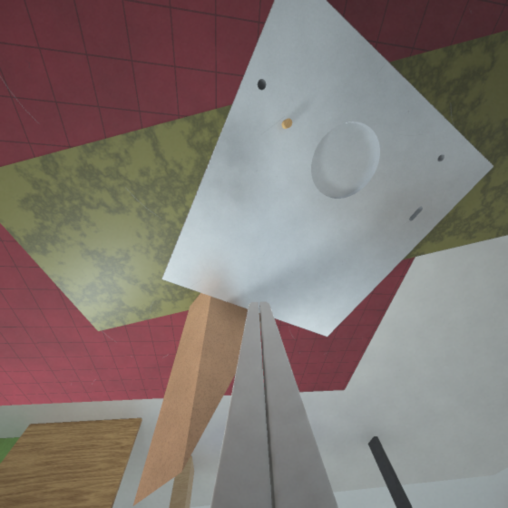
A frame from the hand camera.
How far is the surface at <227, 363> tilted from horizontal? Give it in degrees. 90°
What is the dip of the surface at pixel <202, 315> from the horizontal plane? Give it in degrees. 90°
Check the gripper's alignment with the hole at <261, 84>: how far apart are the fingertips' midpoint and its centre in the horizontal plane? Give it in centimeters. 10.1 centimetres
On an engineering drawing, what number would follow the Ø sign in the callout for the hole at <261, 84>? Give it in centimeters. 0.5 centimetres
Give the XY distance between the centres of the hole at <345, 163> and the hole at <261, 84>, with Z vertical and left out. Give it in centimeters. 7.8 centimetres
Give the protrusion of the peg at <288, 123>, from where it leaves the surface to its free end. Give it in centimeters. 0.8 centimetres
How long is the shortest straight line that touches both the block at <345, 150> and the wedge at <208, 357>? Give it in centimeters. 2.0 centimetres
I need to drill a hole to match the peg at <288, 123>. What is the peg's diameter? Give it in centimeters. 0.5 centimetres
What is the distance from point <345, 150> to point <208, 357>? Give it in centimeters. 19.9 centimetres
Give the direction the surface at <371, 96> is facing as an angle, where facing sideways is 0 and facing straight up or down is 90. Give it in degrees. 90°
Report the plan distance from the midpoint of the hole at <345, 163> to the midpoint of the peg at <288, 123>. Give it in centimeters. 5.4 centimetres
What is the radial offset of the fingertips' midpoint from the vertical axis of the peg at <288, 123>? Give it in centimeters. 8.4 centimetres
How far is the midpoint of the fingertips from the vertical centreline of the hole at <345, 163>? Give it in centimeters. 9.3 centimetres
